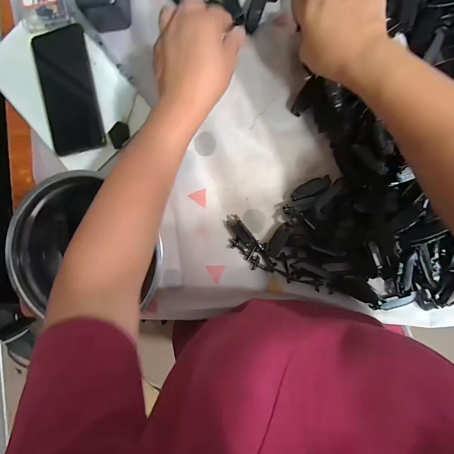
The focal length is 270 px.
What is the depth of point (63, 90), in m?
0.383
